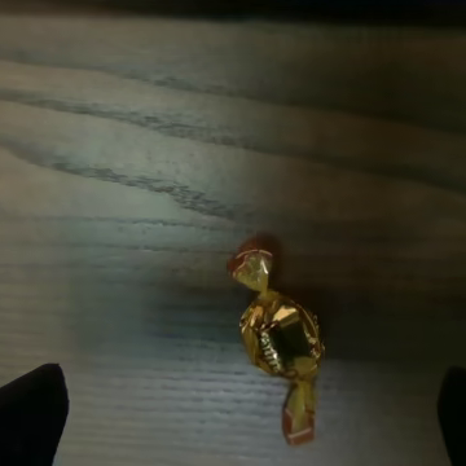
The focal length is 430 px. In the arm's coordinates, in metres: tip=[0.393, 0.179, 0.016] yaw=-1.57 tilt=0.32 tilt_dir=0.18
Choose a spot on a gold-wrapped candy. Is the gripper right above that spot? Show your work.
Gold-wrapped candy: at (278, 339)
Spot straight below the gripper: (262, 334)
Offset right in the image ~ 0.005 m
Offset up in the image ~ -0.001 m
Image right, in the arm's axes = (cos(yaw), sin(yaw)) = (cos(-1.57), sin(-1.57)) = (0.001, -1.000)
Image up, in the arm's axes = (-sin(yaw), cos(yaw)) = (1.000, 0.001)
Move = offset right * image right + offset up * image up = 0.005 * (0.001, -1.000) + (-0.001) * (1.000, 0.001) = (-0.001, -0.005) m
Goal = tip + move = (0.393, 0.179) + (-0.001, -0.005) = (0.392, 0.174) m
Distance to move = sqrt((-0.001)**2 + (-0.005)**2) = 0.005 m
Lined up (within 0.02 m)? 0.005 < 0.02, so yes
